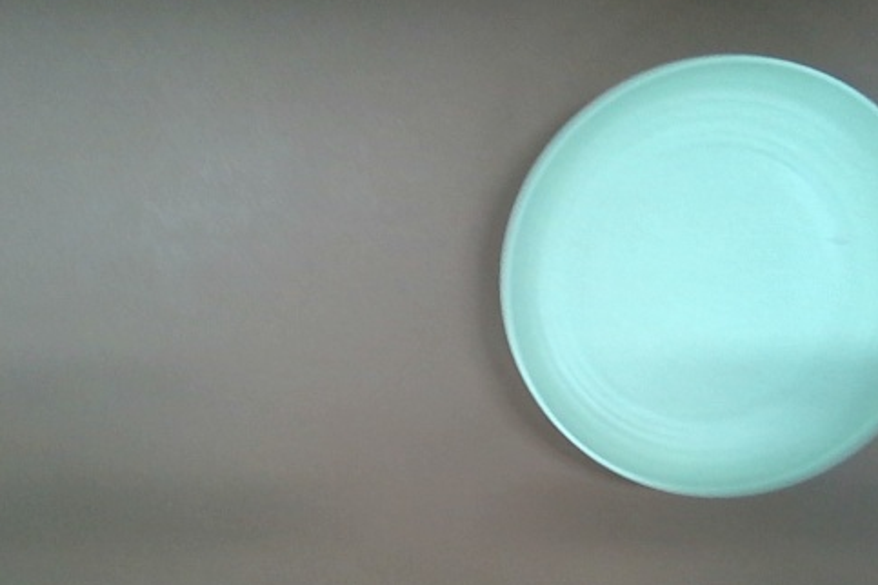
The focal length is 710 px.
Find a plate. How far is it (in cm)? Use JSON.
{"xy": [728, 255], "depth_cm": 38.1}
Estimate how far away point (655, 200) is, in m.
0.379
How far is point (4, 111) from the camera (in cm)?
40.8
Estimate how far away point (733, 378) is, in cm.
39.1
